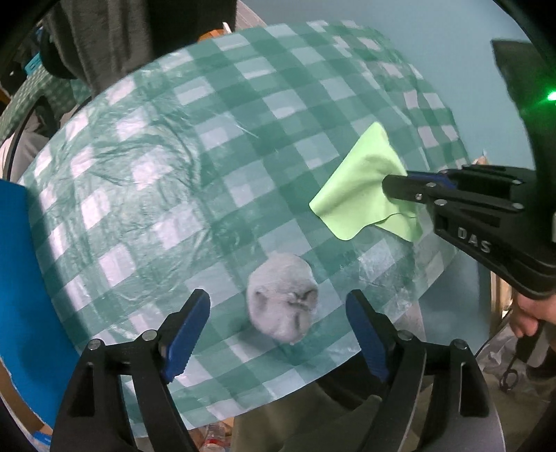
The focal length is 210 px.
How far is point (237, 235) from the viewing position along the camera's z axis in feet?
0.544

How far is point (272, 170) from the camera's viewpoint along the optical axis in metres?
0.172

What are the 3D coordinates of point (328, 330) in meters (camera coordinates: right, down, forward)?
(0.046, 0.087, 0.175)

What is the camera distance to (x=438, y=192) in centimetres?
9.8

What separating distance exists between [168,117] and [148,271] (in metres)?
0.139

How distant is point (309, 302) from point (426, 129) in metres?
0.264

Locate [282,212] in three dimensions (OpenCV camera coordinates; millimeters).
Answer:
(4, -18, 172)

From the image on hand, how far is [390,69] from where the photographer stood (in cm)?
20.2

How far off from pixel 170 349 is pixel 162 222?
4.63 inches

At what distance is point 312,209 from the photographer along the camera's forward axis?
165 millimetres

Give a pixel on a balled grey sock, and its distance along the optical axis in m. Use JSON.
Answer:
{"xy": [283, 306], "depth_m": 0.127}

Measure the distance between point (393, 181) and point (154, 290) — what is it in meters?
0.207

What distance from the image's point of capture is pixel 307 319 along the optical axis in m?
0.132

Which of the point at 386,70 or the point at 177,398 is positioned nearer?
the point at 177,398

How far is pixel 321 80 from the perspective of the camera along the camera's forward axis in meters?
0.184

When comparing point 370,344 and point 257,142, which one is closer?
point 370,344

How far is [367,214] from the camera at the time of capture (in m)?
0.167

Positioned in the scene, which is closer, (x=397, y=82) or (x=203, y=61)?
(x=203, y=61)
